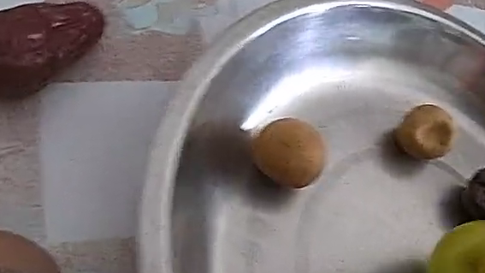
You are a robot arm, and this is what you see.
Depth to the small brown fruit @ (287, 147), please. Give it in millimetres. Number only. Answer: 184
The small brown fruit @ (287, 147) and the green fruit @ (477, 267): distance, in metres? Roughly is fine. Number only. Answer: 0.08
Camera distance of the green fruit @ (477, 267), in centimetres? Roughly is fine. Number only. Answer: 18
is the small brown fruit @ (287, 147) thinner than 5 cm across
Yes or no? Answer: yes
